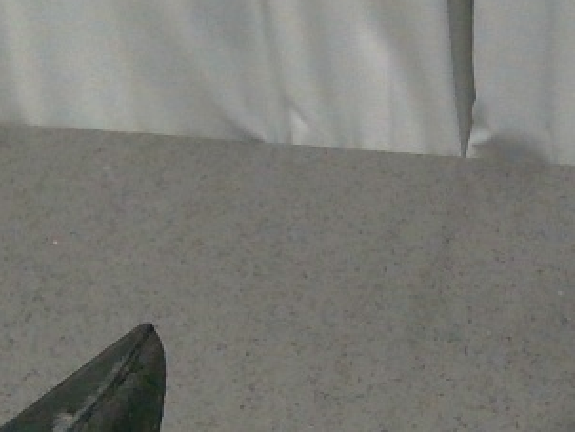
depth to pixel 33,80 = 72.6 centimeters
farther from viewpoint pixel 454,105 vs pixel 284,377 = pixel 454,105
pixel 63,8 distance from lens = 67.4 centimeters
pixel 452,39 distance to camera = 62.2 centimeters
